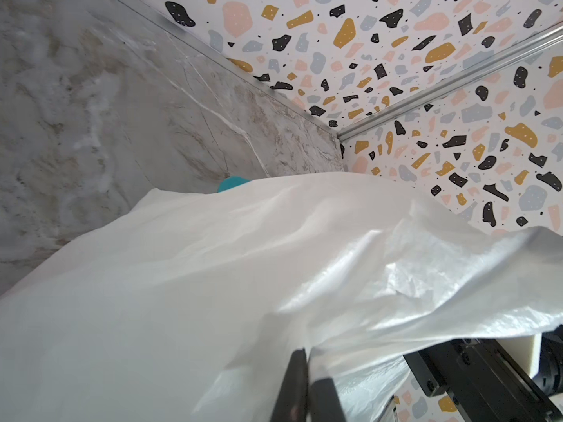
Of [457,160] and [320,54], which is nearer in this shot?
[320,54]

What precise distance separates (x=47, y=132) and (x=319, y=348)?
33.5 centimetres

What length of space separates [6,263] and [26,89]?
15.6 centimetres

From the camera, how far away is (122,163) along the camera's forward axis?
0.34m

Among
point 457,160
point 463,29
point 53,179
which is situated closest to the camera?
point 53,179

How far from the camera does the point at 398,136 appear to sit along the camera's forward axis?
783mm

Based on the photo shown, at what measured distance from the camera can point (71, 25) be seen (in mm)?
333

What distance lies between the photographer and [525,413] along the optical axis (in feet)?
0.42

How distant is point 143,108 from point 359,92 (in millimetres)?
537

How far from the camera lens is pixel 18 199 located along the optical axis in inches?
10.40

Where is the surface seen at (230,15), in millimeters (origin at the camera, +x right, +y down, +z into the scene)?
(-82, -309, 469)

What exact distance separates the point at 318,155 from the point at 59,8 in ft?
1.69

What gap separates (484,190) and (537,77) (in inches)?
10.80

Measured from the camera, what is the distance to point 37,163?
0.28m

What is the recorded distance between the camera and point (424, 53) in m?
0.59

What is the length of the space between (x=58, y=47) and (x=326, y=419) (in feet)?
1.35

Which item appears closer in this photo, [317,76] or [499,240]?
[499,240]

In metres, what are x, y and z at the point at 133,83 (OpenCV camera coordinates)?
(-0.187, -0.154, 0.370)

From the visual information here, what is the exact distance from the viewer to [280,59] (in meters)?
0.57

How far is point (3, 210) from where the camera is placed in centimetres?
25.6

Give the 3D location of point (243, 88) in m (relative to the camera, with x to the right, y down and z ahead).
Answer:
(-0.070, -0.223, 0.535)

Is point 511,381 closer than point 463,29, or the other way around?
point 511,381

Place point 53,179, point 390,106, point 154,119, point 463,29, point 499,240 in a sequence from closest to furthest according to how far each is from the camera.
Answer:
point 499,240, point 53,179, point 154,119, point 463,29, point 390,106
